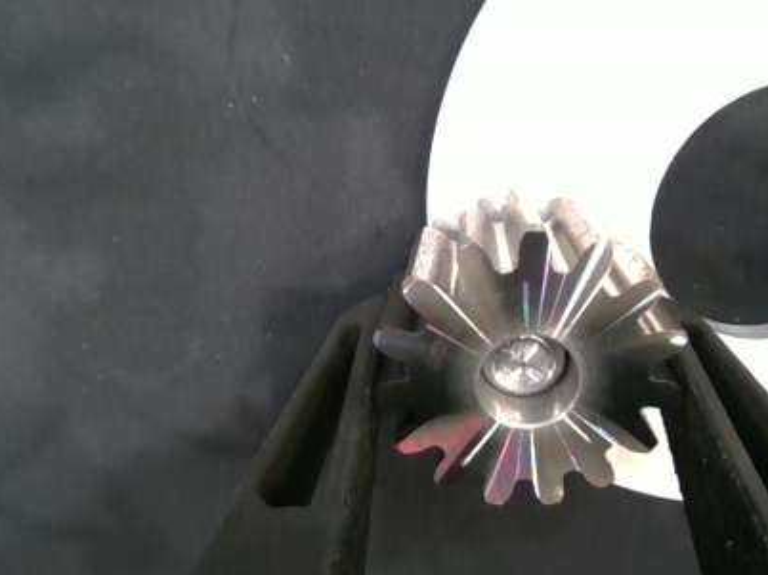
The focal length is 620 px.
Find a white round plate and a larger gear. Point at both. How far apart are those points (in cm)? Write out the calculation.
White round plate: pixel (602, 79), depth ≈ 11.5 cm
Larger gear: pixel (530, 367), depth ≈ 10.1 cm
Gap in the image plane ≈ 5.5 cm
Depth gap = 11.5 - 10.1 = 1.4 cm
Straight-line distance = √(gap in the image plane² + depth gap²) = √(5.5² + 1.4²) = 5.7 cm
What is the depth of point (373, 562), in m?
0.174
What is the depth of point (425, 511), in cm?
16.6
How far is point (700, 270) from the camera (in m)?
0.133
